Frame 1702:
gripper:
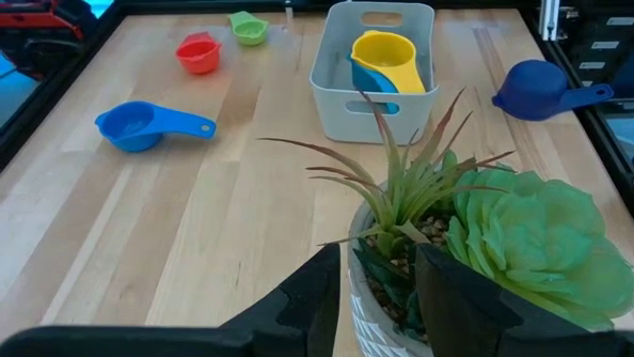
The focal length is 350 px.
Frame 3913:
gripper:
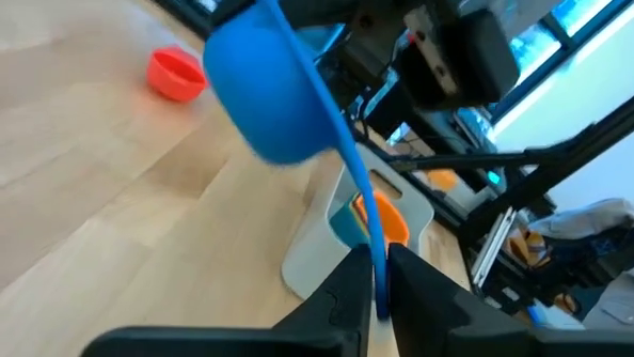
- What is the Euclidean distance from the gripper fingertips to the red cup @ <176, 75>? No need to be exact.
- About 372 millimetres
